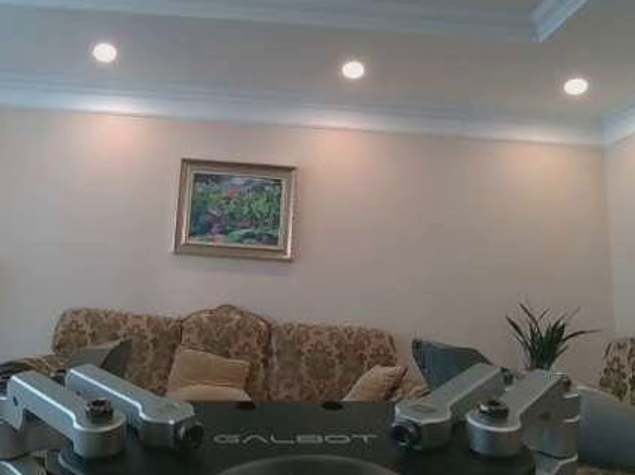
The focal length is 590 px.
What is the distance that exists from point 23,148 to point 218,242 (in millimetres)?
1490

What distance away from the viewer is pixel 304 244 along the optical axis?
399.2 centimetres

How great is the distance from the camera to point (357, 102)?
4.21 m

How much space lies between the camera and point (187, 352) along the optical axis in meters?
3.42

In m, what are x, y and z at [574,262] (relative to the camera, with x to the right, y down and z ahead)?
(1.744, 0.165, 4.276)

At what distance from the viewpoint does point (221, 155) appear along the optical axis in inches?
157.42

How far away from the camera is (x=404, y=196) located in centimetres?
415.8

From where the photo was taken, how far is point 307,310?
3.92m

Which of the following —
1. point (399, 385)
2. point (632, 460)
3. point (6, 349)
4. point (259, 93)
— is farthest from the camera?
point (259, 93)

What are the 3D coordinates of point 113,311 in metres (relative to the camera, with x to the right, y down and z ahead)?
(-1.236, 0.453, 3.469)

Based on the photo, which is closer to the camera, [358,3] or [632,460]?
[632,460]

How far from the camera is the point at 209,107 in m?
4.03

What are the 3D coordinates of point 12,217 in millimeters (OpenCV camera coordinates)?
(-2023, -133, 3697)

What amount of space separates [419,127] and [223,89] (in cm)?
140.6

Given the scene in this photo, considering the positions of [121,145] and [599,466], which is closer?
[599,466]

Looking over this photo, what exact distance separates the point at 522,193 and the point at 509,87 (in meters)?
0.77

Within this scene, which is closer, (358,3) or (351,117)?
(358,3)

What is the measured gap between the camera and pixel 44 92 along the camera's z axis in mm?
3851

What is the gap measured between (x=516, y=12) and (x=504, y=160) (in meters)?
1.25

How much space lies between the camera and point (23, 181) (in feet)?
12.29

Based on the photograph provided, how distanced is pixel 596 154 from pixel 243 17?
9.213 ft

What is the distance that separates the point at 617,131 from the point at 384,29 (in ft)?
6.87

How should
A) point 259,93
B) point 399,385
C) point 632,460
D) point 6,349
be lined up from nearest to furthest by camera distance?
point 632,460, point 399,385, point 6,349, point 259,93
